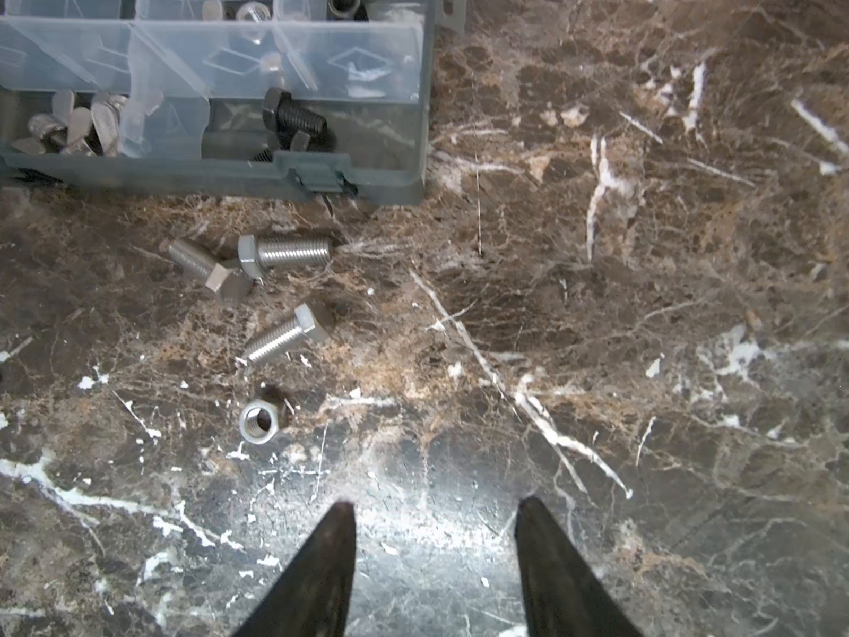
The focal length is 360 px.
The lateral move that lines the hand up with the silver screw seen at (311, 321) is 6.9 centimeters to the left.
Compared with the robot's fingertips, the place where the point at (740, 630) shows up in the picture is lower.
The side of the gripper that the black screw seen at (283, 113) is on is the left.
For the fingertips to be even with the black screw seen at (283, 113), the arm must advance 17.6 centimeters.
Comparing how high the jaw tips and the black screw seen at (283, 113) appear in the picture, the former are lower.
